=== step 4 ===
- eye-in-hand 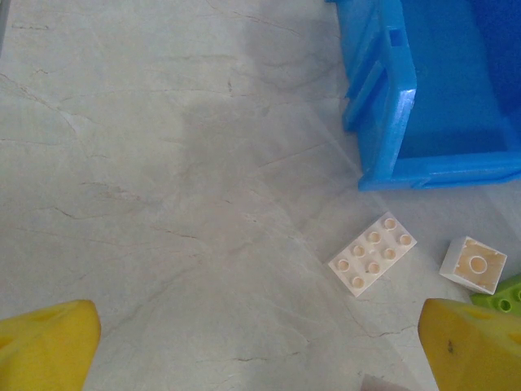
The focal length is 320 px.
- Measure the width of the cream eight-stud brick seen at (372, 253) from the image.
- About 3.2 cm.
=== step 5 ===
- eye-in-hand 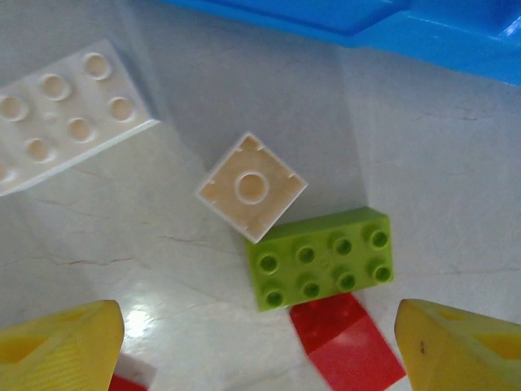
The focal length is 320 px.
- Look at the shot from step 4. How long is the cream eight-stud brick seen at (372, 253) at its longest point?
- About 6.3 cm.
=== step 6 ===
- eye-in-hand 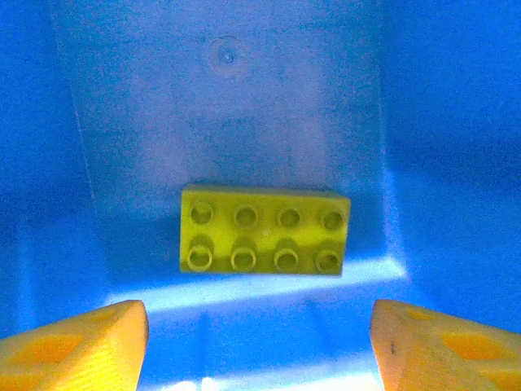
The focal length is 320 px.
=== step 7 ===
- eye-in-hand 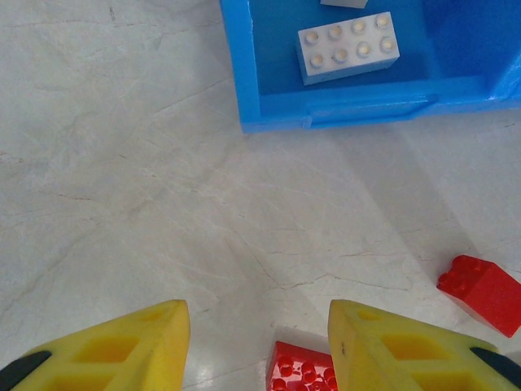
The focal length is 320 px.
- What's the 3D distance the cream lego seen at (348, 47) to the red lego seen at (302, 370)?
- About 22.0 cm.
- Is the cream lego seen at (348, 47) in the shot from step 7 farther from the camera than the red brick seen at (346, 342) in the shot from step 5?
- Yes.
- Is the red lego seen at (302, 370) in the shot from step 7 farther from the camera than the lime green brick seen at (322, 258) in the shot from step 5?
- Yes.
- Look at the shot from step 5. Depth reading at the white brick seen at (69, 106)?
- About 11.3 cm.
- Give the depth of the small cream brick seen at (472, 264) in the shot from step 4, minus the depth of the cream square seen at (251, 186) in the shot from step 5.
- 10.8 cm.
